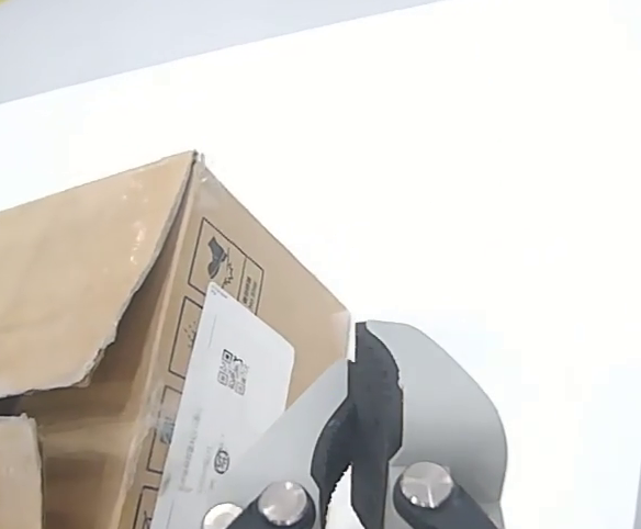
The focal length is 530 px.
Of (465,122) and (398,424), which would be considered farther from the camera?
(465,122)

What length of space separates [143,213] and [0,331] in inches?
3.23

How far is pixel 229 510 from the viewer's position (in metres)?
0.08

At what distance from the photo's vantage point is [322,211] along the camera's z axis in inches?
16.70

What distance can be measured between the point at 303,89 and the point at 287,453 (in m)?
0.45

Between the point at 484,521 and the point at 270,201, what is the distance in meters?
0.41

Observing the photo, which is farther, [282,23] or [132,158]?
[282,23]

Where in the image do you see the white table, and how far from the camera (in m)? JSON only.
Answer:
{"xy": [558, 135], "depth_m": 0.355}

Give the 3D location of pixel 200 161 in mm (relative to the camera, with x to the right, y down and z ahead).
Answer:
(-54, -44, 247)

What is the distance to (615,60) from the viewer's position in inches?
14.22

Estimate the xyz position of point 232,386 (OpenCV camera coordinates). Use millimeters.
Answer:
(-44, 58, 247)

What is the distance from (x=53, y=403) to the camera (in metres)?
0.22

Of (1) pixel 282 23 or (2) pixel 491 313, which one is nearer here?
(2) pixel 491 313

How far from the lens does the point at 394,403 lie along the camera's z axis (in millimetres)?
87

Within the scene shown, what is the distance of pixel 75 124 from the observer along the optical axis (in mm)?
693

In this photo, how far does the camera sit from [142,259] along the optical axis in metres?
0.22

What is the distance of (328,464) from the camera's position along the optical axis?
0.325 feet

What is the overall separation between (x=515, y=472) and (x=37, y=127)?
0.73m
